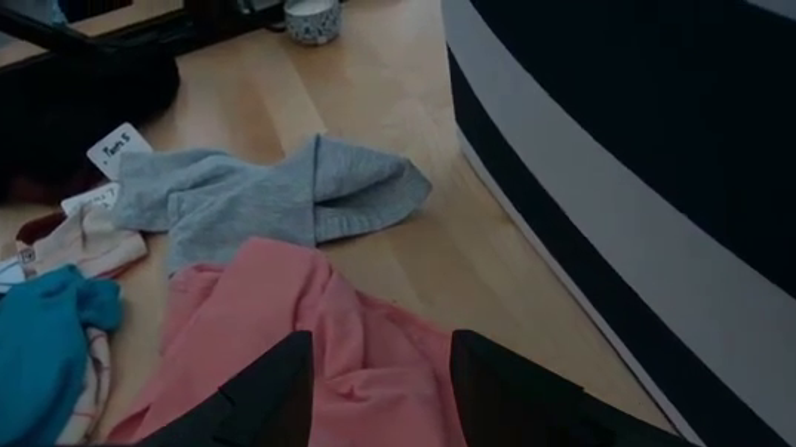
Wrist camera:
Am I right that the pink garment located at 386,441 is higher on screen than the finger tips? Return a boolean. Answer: False.
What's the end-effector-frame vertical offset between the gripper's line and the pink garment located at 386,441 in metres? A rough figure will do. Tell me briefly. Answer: A correction of 0.10 m down.
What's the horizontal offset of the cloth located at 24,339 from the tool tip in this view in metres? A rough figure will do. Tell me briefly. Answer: 0.21 m to the left.
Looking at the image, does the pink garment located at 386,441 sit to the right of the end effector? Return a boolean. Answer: True
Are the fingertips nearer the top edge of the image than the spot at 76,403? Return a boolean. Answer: True.
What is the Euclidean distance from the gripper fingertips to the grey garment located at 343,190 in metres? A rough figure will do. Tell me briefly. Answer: 0.24 m.
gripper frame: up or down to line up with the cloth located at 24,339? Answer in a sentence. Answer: Shift down.
